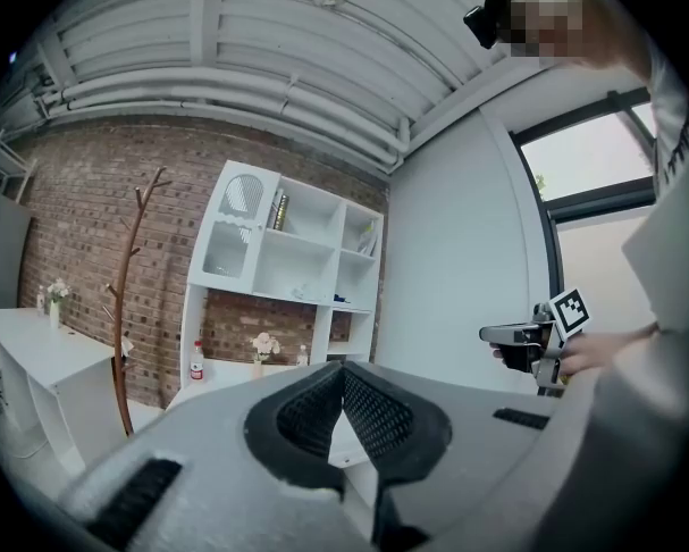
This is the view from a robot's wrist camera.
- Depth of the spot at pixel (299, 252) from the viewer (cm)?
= 108.6
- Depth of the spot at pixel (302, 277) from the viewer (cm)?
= 108.5
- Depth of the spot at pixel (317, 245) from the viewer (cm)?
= 94.6
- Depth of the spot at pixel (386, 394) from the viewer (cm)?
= 6.8
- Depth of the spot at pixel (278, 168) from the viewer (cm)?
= 114.4
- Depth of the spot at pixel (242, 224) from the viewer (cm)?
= 71.5
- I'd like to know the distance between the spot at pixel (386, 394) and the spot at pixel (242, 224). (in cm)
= 86.9
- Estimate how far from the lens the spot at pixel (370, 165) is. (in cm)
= 157.6
